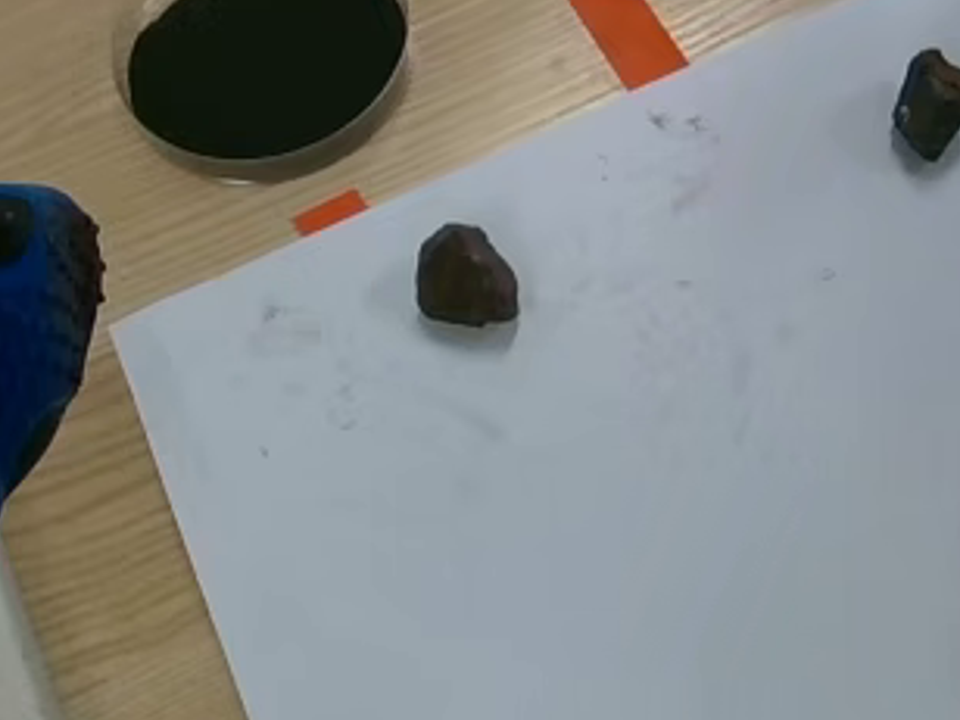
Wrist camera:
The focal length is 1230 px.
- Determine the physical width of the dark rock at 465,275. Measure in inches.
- ~1.0 inches
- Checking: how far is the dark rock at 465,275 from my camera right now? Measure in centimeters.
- ~31.3 centimeters
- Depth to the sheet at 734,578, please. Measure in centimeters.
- ~29.0 centimeters
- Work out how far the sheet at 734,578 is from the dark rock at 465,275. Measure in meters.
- ~0.098 meters
